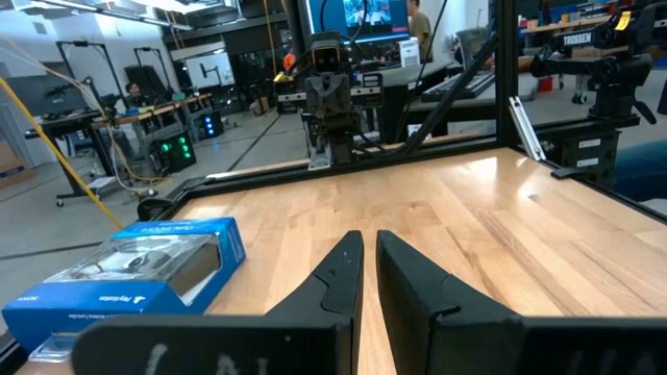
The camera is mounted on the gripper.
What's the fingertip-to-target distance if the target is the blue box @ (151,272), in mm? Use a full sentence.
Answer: The distance from the fingertips to the blue box @ (151,272) is 328mm.
